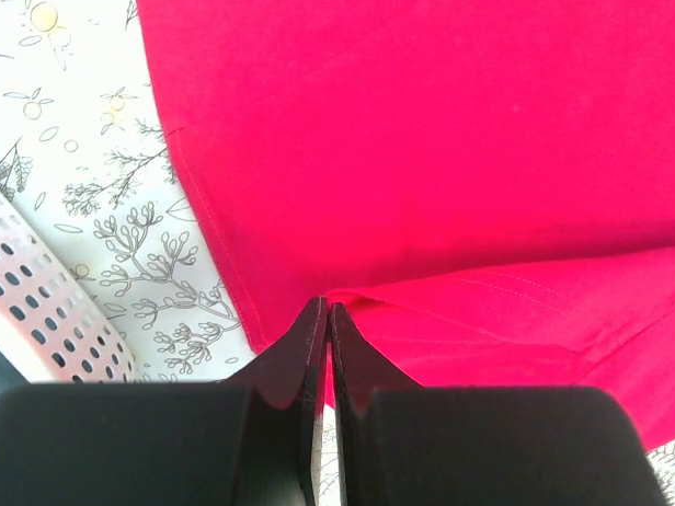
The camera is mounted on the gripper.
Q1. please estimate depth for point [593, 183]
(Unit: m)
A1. I'd estimate 0.227 m.

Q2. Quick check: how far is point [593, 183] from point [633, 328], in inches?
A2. Around 3.4 in.

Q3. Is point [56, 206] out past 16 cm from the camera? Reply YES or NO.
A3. YES

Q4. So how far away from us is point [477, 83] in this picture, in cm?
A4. It's 21.0 cm away.

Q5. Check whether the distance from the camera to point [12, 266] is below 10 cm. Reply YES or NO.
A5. NO

